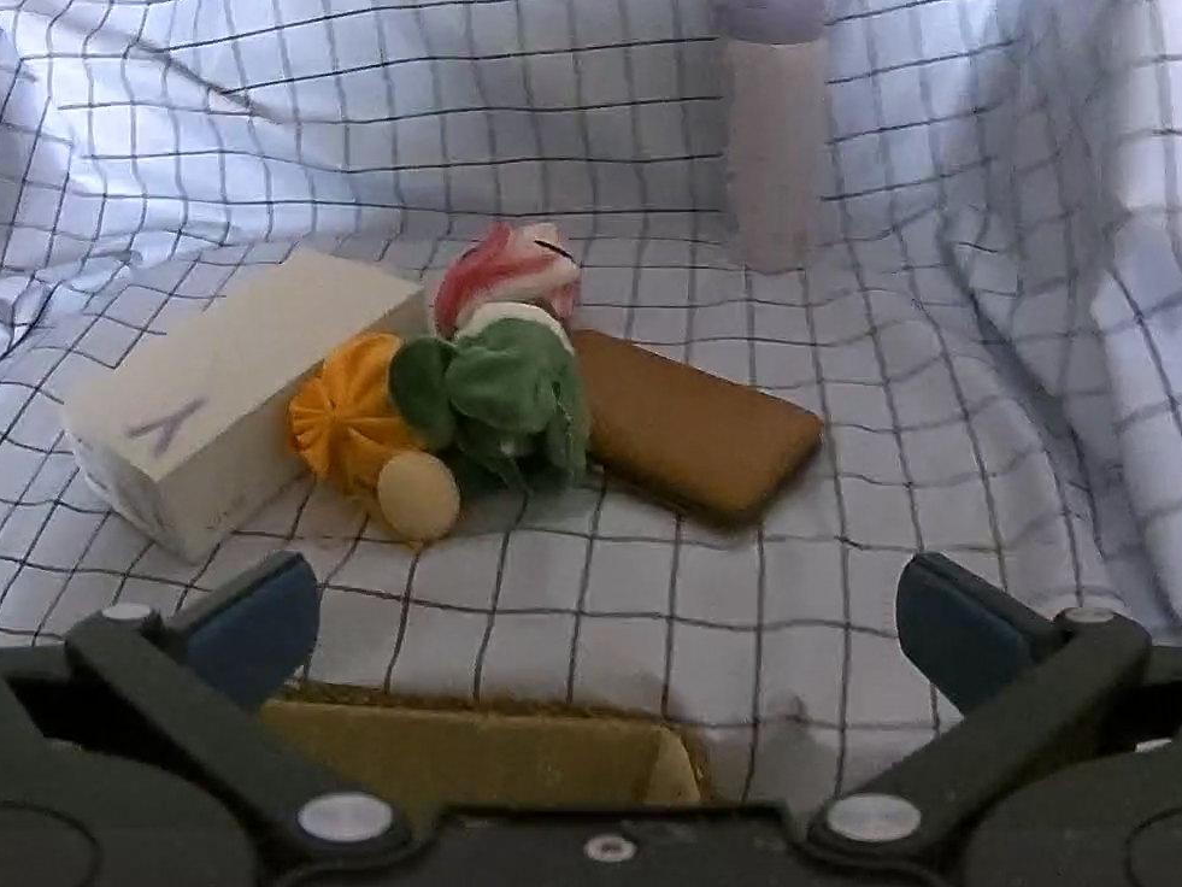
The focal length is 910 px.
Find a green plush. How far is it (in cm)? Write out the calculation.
Location: (495, 403)
Endpoints: (413, 429), (582, 390)
Apparent span = sqrt((582 - 413)^2 + (429 - 390)^2) = 173 px
Actual span: about 7.2 cm
Distance = focal length * actual span / apparent span = 910 * 7.2 / 173 = 37.9 cm
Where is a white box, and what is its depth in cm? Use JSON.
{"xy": [181, 436], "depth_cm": 35.3}
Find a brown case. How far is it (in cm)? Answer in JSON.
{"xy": [716, 447], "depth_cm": 38.1}
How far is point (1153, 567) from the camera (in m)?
0.289
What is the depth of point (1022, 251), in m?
0.465
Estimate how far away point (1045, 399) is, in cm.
41.7
